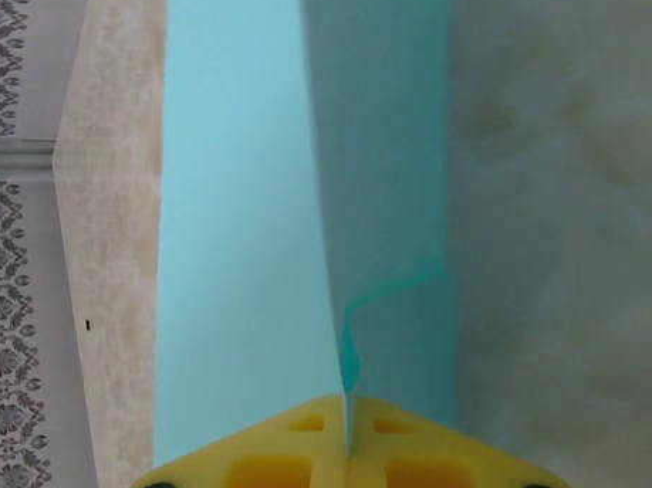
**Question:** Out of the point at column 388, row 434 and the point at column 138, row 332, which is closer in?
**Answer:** The point at column 388, row 434.

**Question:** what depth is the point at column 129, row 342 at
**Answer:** 40.9 cm.

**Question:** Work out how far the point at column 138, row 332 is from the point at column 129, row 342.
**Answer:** 2.7 cm.

